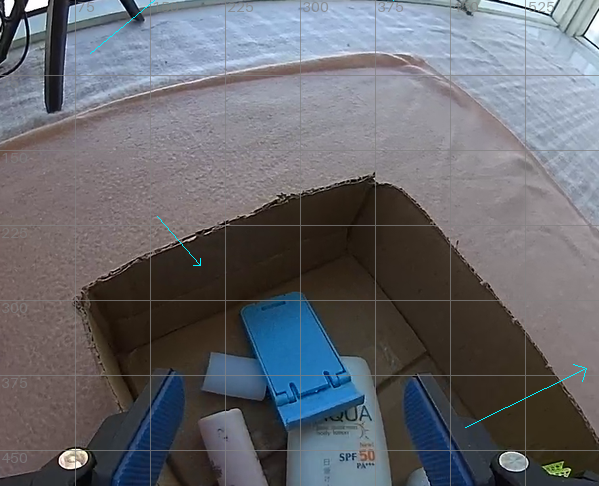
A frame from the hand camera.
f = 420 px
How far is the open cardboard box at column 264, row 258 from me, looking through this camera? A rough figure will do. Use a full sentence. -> In camera coordinates, the open cardboard box at column 264, row 258 has a depth of 214 mm.
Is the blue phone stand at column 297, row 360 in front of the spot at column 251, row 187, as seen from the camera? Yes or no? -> yes
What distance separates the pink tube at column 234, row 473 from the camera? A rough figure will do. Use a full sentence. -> The distance from the camera to the pink tube at column 234, row 473 comes out to 151 mm.
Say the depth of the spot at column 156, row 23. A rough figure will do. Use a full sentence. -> The camera is separated from the spot at column 156, row 23 by 415 mm.
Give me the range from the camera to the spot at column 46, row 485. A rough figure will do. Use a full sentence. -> The spot at column 46, row 485 lies at roughly 58 mm from the camera.
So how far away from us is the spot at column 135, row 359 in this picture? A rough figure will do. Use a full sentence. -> In this image, the depth of the spot at column 135, row 359 is roughly 191 mm.
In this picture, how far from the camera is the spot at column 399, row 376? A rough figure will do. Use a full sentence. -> In camera coordinates, the spot at column 399, row 376 has a depth of 219 mm.
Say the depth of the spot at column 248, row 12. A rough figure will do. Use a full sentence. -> In this image, the depth of the spot at column 248, row 12 is roughly 477 mm.
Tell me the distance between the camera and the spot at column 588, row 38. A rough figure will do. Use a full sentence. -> By my estimate, the spot at column 588, row 38 is 1116 mm from the camera.
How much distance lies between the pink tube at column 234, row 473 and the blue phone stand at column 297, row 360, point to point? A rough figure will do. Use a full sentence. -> Measured in 3D, the distance from the pink tube at column 234, row 473 to the blue phone stand at column 297, row 360 is 60 mm.
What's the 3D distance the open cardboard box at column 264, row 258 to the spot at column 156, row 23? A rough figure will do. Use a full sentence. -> In the real scene, the open cardboard box at column 264, row 258 and the spot at column 156, row 23 are separated by 363 mm, point to point.
